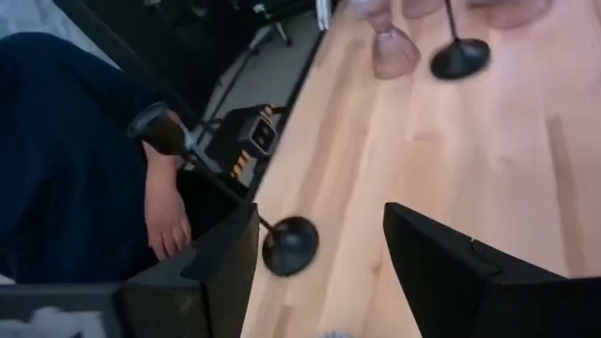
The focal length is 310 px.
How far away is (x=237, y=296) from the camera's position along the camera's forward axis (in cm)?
7.9

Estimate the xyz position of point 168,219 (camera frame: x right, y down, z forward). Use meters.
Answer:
(-0.285, 0.109, 0.667)

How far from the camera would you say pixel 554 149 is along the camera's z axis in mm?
261

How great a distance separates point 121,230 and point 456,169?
0.676 m

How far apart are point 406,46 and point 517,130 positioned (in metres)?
0.184

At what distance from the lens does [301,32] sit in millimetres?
2631

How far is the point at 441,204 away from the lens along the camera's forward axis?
0.924 ft

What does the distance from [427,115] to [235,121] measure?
6.707 feet

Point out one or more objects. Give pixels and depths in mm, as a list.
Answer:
- black holder [288, 246]: 313 mm

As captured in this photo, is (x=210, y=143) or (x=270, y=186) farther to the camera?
(x=210, y=143)

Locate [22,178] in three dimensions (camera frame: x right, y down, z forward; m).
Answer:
(-0.494, 0.017, 0.540)

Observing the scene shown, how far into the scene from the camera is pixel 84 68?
663 mm

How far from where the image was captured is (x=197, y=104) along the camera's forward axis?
8.560 feet

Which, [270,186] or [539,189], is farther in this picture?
[270,186]

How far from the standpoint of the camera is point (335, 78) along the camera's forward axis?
19.19 inches

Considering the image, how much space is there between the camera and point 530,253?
226mm

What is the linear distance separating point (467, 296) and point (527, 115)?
302 millimetres
